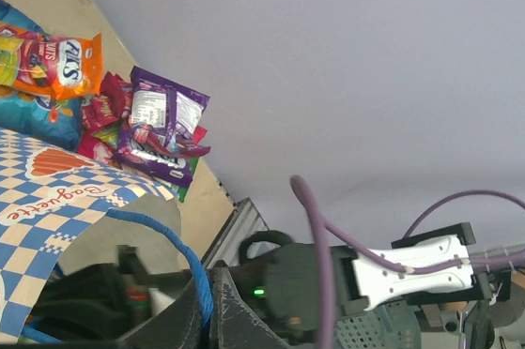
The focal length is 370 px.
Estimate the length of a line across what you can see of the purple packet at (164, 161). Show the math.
Actual size ≈ 12.3 cm
Edge pixels: (119, 142), (190, 172)
Size in pixels = √((190 − 119)² + (172 − 142)²) = 77 px
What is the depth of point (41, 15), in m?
0.578
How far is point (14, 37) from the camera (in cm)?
45.4
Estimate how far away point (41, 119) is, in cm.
48.0
